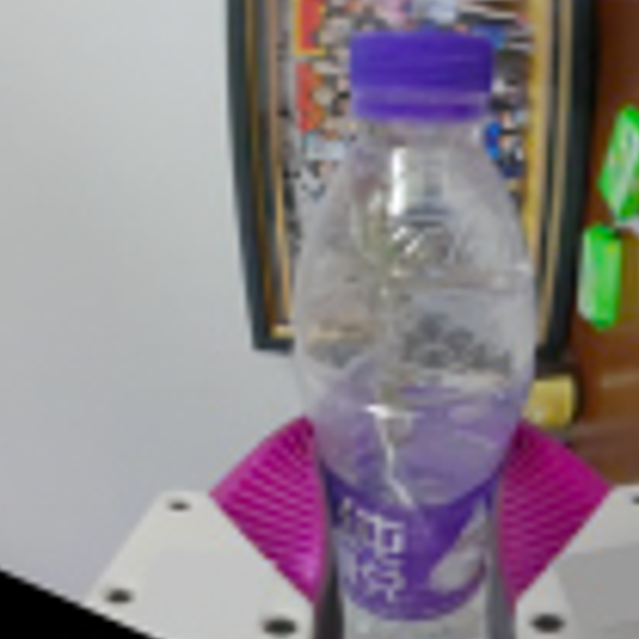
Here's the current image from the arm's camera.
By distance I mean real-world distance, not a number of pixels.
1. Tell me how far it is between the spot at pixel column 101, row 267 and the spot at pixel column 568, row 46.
approx. 590 millimeters
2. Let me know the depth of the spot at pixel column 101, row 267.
approx. 651 millimeters
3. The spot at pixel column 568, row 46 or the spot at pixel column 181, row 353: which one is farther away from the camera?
the spot at pixel column 181, row 353
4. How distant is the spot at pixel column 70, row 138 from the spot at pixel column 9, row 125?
approx. 106 millimeters
